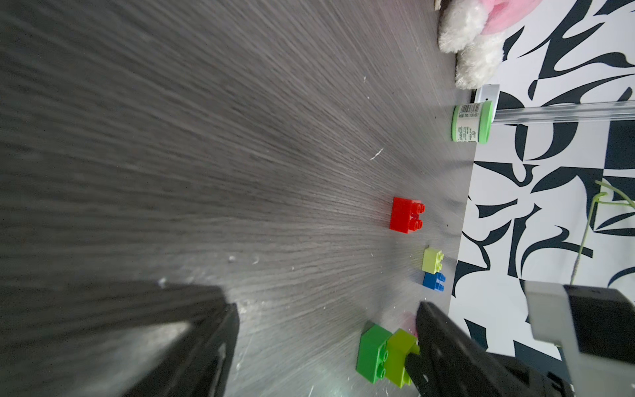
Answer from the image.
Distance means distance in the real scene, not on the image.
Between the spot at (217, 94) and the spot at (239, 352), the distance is 0.11m.
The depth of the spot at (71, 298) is 0.06m.
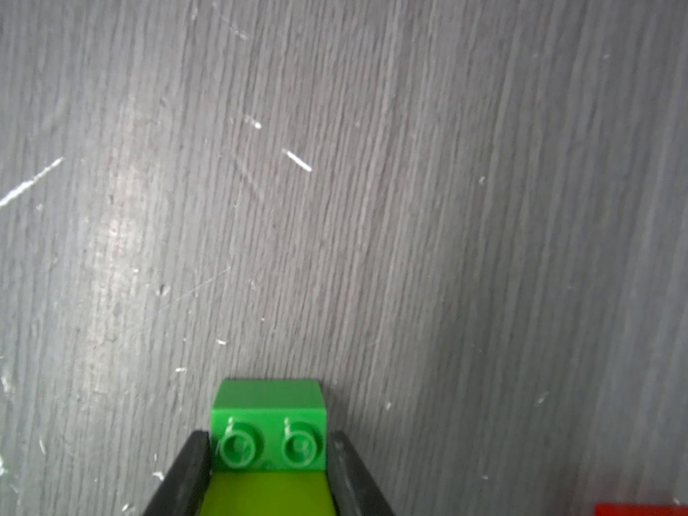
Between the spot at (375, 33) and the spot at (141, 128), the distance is 0.08m.
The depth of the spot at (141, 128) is 0.10m.
